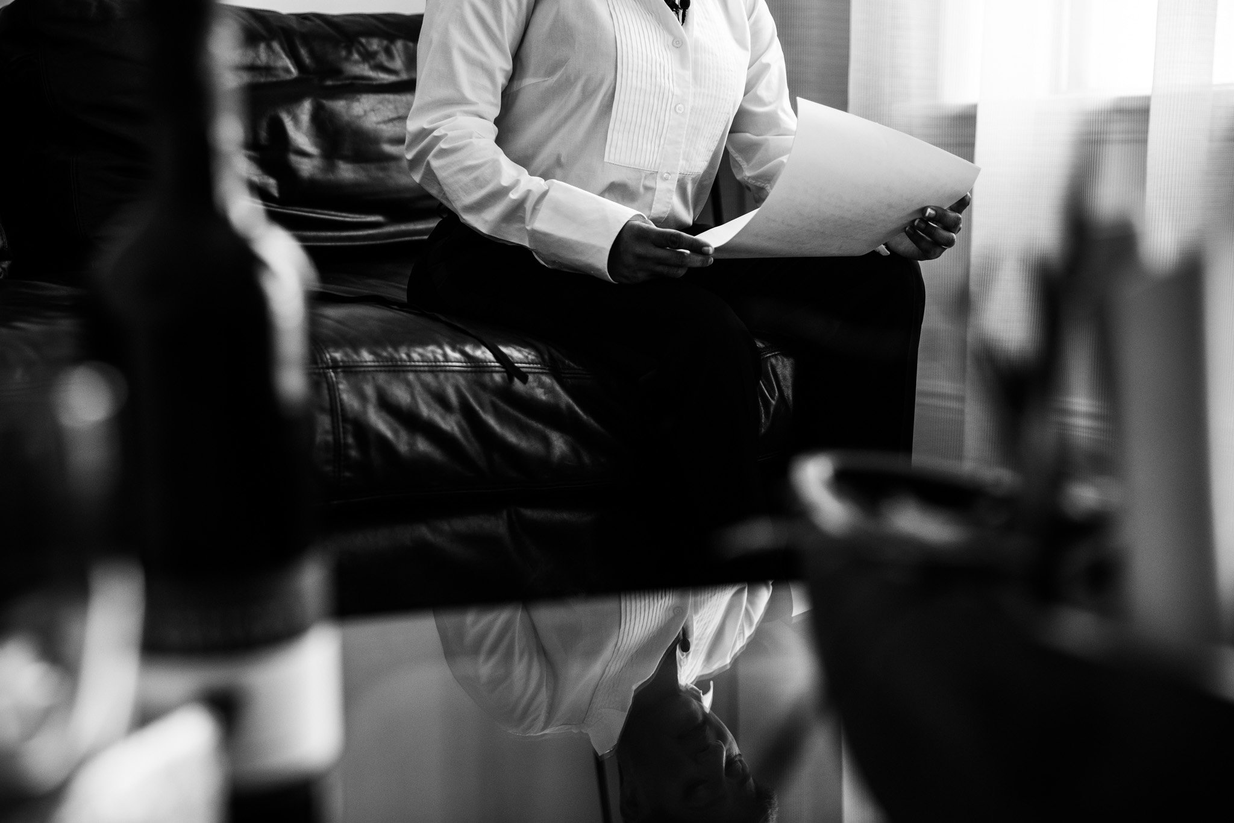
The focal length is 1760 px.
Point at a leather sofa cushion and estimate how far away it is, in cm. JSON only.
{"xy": [472, 410], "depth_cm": 180.1}
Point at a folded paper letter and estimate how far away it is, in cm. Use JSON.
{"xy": [844, 189], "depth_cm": 177.3}
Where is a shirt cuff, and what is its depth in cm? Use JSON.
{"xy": [576, 230], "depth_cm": 183.0}
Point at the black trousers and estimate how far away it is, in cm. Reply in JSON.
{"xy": [712, 352], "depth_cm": 178.8}
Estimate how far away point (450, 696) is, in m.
1.12
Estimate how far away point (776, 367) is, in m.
1.98
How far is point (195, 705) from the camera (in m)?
0.94
